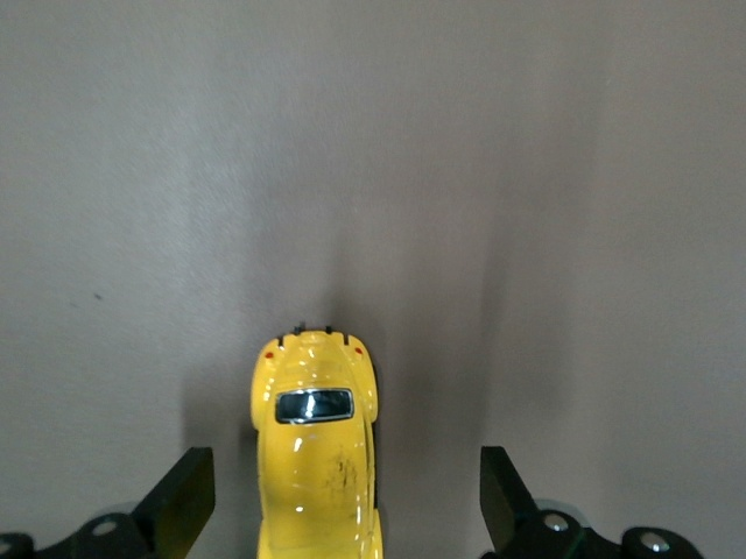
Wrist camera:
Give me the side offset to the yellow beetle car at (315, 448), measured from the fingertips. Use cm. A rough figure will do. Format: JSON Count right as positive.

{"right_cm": -1}

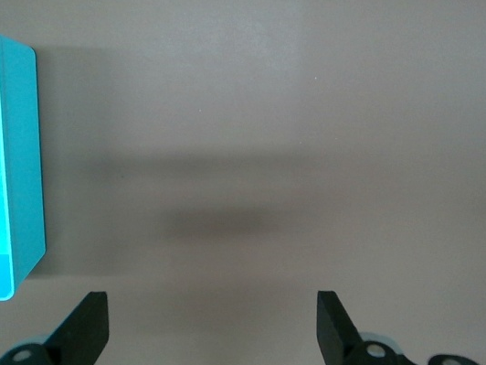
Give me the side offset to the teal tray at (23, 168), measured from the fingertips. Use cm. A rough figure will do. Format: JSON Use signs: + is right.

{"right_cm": -26}

